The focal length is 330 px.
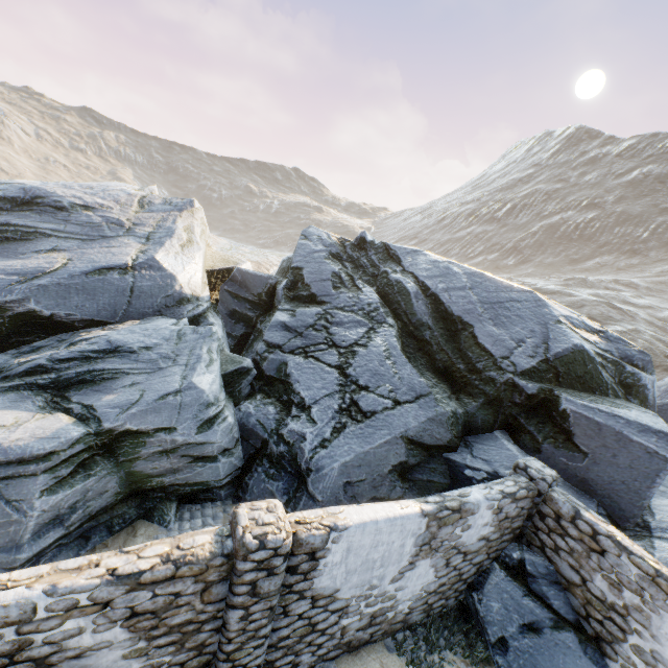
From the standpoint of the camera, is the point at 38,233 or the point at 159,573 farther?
the point at 38,233

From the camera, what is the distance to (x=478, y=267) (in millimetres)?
66625

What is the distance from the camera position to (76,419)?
7.00 meters

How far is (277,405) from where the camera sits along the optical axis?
366 inches

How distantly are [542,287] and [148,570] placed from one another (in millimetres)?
40247

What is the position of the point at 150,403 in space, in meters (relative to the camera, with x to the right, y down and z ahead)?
(-3.97, 1.51, 7.25)

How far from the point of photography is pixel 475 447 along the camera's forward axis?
30.0 ft

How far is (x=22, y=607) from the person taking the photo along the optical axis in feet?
10.7

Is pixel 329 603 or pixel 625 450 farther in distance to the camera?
pixel 625 450

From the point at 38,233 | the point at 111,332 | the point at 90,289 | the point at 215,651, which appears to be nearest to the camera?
the point at 215,651

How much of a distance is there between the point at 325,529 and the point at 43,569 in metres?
3.19

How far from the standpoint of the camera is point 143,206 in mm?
15438

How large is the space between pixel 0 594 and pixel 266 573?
2.64 metres

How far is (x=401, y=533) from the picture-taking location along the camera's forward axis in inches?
214

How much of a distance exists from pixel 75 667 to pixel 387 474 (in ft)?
19.7

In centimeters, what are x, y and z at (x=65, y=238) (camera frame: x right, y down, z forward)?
(-984, -350, 1223)

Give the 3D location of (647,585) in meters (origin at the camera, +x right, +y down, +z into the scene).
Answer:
(5.14, 4.11, 5.47)

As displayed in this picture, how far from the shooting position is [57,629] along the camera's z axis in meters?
3.48

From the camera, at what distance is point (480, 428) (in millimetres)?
9445

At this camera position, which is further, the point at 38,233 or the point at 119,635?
the point at 38,233

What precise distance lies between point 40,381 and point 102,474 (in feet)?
9.99

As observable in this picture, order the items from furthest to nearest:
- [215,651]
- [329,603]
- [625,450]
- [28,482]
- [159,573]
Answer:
1. [625,450]
2. [28,482]
3. [329,603]
4. [215,651]
5. [159,573]

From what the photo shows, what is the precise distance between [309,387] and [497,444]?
536 cm
